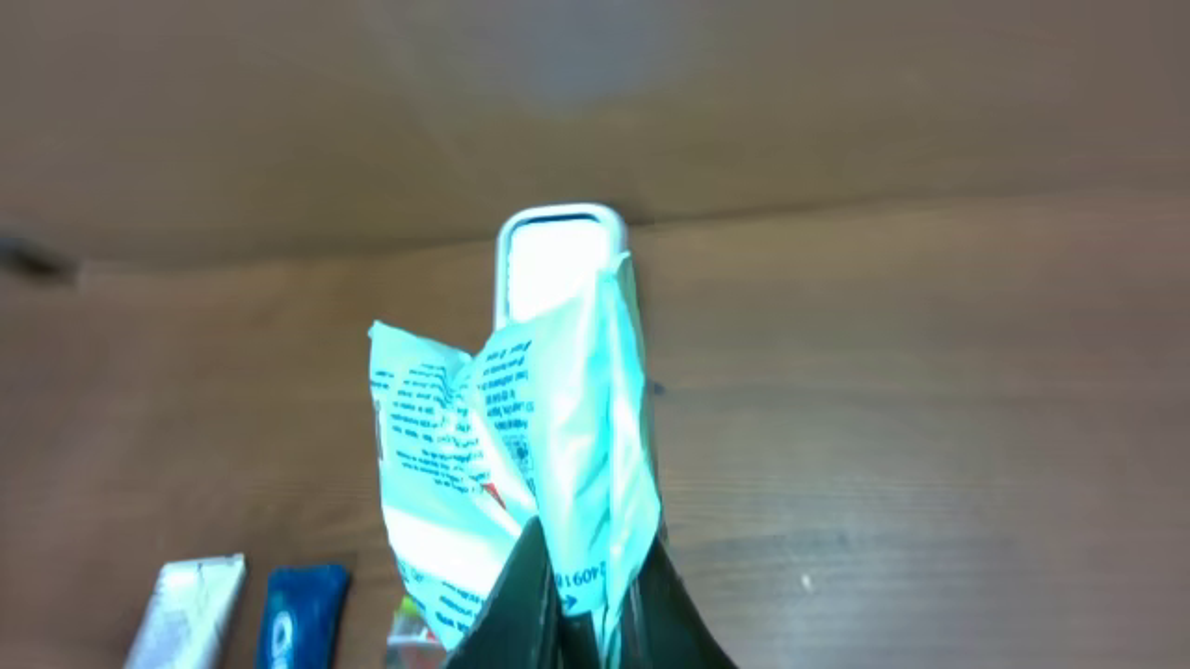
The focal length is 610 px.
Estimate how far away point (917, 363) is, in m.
0.429
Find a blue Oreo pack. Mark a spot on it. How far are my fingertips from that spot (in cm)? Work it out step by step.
Where the fingertips would meet: at (588, 553), depth ≈ 9.5 cm
Blue Oreo pack: at (294, 643), depth ≈ 38.9 cm
Ahead = object depth − fingertip depth = 38.9 − 9.5 = 29.4 cm
Right of the fingertips ≈ -19.2 cm
Down from the fingertips ≈ 16.9 cm
Total distance = √(ahead² + right² + down²) = √(29.4² + (-19.2)² + 16.9²) = 39.0 cm
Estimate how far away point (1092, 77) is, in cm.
34.1
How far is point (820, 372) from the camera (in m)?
0.441
